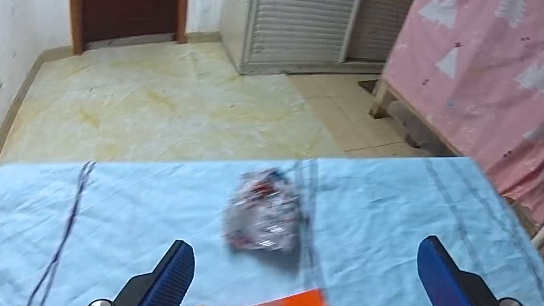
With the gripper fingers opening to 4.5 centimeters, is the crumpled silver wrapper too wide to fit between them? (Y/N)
Y
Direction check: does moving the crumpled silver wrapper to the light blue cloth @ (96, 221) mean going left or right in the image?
left
